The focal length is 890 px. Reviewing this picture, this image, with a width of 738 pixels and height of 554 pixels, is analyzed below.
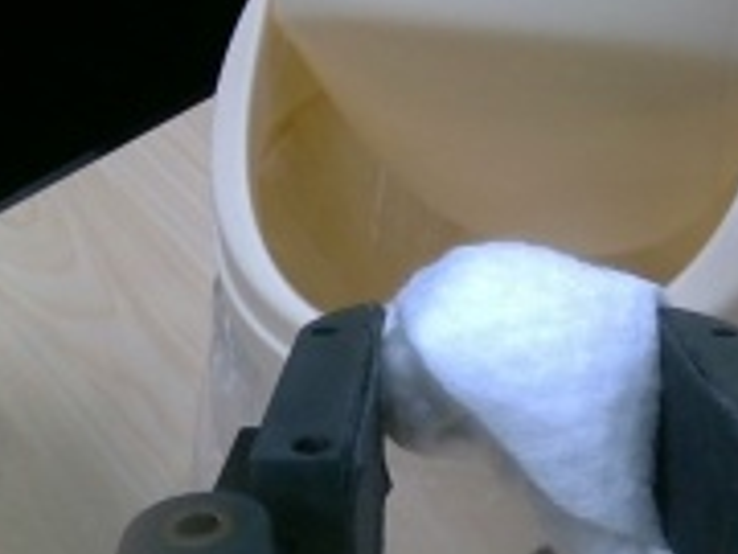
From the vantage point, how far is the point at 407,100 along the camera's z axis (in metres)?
0.168

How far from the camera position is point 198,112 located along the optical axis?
48.8cm

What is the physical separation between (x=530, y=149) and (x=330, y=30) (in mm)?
42

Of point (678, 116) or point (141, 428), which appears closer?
point (678, 116)

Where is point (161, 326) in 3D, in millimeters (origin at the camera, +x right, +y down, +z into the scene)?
(-85, 21, 375)

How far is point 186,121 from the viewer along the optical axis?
1.585 ft

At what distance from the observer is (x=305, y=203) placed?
0.224m

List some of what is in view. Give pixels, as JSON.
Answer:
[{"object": "white wad", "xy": [543, 391]}]

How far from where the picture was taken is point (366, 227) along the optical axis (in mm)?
236

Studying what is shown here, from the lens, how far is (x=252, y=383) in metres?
0.190

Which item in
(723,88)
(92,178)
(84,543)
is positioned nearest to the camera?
(723,88)

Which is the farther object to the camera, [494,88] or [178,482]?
[178,482]

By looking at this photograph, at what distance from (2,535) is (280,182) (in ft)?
0.612

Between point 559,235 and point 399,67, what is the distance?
0.187 ft

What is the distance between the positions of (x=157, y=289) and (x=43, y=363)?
5.5 cm

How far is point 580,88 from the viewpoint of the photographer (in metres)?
0.145

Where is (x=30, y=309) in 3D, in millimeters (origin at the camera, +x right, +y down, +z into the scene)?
(-147, 15, 400)

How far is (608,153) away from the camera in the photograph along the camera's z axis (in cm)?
15.8
